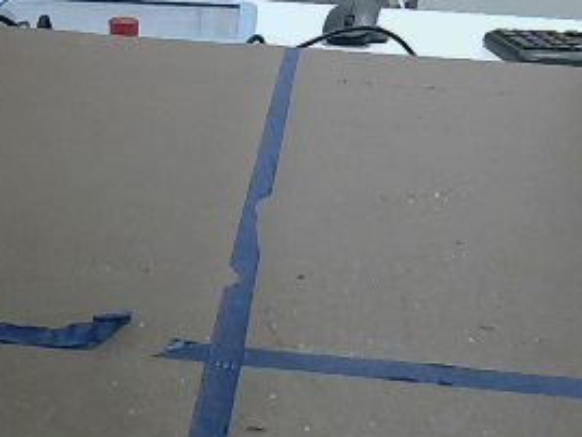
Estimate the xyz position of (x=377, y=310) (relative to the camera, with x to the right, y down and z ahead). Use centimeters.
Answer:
(2.9, 3.1, 34.0)

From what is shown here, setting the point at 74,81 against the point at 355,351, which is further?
the point at 74,81

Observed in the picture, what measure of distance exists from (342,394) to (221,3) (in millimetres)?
898

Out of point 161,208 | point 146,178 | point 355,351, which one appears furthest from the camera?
point 146,178

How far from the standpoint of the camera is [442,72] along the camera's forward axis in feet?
2.11

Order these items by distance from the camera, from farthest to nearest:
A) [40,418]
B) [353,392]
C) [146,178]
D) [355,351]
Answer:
[146,178] → [355,351] → [353,392] → [40,418]

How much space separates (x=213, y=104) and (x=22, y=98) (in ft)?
0.34

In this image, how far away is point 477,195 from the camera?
44.7cm

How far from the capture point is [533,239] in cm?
40.8

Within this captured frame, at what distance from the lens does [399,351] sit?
1.035 ft

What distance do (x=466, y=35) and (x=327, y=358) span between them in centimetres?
96.6

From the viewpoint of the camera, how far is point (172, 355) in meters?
0.30

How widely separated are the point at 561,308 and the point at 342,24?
2.713 feet

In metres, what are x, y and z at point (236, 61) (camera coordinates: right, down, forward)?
(-0.034, -0.099, 0.633)

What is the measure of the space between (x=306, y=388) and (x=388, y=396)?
0.02m

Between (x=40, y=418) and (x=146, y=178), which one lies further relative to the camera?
(x=146, y=178)

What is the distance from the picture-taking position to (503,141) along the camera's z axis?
52.2 centimetres

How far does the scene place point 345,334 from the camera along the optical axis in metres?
0.32

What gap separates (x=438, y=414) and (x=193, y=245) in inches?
5.06

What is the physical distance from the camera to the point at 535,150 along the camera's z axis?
0.51 m

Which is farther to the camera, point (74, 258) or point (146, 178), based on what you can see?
point (146, 178)

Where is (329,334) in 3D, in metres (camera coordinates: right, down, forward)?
(0.012, 0.037, 0.322)

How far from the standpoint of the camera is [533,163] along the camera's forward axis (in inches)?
19.39
